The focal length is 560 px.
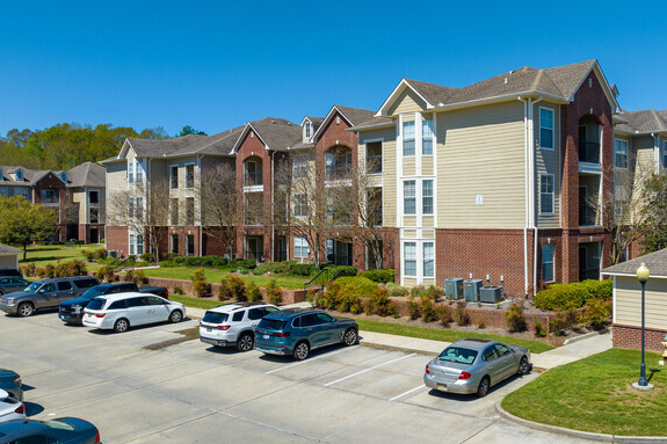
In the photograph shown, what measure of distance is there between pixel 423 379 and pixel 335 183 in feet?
71.0

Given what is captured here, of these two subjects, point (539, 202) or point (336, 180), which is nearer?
point (539, 202)

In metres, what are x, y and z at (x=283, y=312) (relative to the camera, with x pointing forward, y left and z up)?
(19.90, 1.76, -3.20)

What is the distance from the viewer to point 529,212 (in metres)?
25.7

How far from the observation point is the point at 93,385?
646 inches

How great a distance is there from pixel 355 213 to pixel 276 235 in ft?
39.3

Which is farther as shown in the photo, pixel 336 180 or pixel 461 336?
pixel 336 180

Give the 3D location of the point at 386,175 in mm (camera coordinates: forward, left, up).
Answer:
(34617, -3317, 2879)

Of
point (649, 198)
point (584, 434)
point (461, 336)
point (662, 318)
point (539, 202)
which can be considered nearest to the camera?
point (584, 434)

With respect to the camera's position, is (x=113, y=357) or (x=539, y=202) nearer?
(x=113, y=357)

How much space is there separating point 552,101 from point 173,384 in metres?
21.1

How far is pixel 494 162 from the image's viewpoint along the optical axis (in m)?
27.1

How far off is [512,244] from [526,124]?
18.5 feet

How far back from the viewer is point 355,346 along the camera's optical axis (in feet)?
68.2

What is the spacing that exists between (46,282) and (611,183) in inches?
1227

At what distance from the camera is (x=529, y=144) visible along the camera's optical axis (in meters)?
25.8

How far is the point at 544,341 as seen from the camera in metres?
20.3

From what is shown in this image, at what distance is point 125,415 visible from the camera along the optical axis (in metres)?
13.7

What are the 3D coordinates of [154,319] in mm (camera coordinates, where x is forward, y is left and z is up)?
(25296, 7975, -4354)

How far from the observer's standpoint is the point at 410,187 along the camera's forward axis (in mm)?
30361

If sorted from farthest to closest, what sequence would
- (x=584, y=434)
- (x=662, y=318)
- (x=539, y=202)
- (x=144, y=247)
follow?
(x=144, y=247) > (x=539, y=202) > (x=662, y=318) > (x=584, y=434)

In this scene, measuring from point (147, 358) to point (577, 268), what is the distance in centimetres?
2045

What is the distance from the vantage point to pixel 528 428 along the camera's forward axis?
39.7 feet
